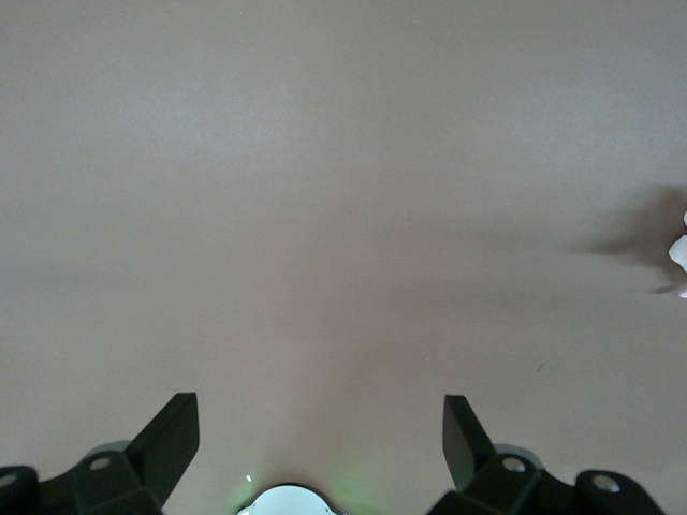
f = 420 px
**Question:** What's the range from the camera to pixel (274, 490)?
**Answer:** 70.5 centimeters

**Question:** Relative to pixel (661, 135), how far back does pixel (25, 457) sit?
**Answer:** 13.8 centimeters

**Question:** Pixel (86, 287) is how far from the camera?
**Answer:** 63.7 centimeters

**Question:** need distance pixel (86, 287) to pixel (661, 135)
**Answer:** 86.5 centimeters

